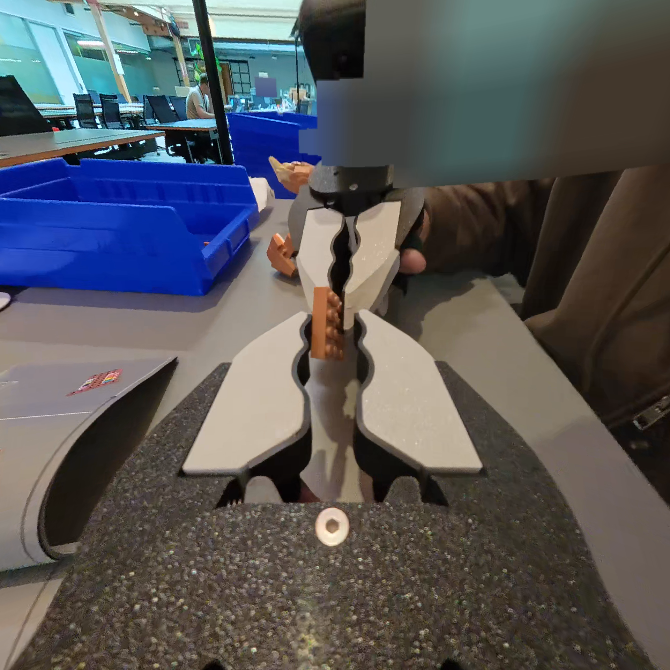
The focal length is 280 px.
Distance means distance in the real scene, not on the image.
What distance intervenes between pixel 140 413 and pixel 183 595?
203 millimetres

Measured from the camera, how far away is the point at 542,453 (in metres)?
0.189

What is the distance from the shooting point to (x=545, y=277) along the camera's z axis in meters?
0.302

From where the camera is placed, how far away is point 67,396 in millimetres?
174

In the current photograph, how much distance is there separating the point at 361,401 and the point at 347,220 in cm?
16.3

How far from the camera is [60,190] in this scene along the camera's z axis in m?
0.415

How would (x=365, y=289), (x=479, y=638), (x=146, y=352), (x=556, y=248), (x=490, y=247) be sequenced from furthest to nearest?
(x=490, y=247), (x=556, y=248), (x=146, y=352), (x=365, y=289), (x=479, y=638)

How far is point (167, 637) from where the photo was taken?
0.126 feet

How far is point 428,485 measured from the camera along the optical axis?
0.206 ft

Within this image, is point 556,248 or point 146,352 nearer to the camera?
point 146,352

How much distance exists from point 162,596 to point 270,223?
1.794ft

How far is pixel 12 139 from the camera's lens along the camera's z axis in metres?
1.873

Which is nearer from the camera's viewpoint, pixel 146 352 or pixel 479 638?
pixel 479 638

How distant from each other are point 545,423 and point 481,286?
0.674 ft

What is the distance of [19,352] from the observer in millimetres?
248

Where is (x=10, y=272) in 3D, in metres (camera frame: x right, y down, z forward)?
(-0.365, -0.070, 0.316)

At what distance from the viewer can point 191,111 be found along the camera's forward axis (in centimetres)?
391.5

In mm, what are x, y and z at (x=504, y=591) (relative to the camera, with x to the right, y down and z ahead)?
(26, 39, 42)

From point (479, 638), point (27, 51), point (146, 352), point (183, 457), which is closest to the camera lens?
point (479, 638)

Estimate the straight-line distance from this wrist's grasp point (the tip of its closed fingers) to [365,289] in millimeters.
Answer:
25

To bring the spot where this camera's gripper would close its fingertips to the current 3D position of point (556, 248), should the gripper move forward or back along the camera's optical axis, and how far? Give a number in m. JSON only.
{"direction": "forward", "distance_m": 0.140}

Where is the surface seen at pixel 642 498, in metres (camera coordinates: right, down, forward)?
(0.185, 0.099, 0.169)

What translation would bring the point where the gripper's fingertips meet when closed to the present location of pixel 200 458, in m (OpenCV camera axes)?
(-0.031, 0.038, -0.079)

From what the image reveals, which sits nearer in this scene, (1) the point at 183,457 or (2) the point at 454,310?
(1) the point at 183,457

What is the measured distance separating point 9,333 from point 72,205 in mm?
138

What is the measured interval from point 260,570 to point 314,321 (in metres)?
0.094

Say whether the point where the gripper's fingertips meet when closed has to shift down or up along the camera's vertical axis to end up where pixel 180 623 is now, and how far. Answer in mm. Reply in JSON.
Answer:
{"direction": "down", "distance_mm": 50}
